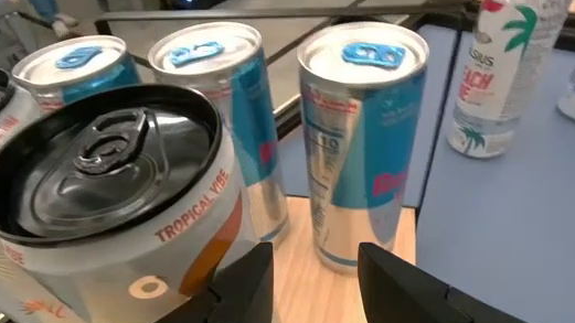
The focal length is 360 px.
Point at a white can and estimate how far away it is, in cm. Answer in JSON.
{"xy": [522, 18], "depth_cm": 24.7}
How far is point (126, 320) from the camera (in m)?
0.094
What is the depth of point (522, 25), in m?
0.250
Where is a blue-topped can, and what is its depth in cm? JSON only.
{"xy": [83, 66], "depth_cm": 16.6}
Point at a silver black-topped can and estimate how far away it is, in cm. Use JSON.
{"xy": [115, 203], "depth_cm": 8.2}
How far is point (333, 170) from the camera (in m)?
0.171
